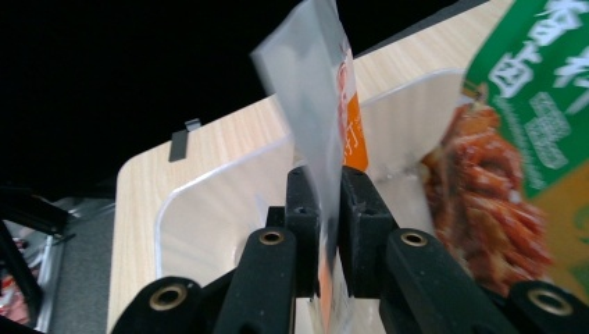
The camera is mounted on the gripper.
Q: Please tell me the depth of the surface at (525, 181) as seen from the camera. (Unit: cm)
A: ~13.9 cm
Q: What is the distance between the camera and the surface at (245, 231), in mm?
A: ~275 mm
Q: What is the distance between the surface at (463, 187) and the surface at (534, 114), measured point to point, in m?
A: ~0.060 m
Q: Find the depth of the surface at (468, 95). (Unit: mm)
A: ~190 mm
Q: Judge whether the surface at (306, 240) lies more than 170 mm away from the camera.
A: no
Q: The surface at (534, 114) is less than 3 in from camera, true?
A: no
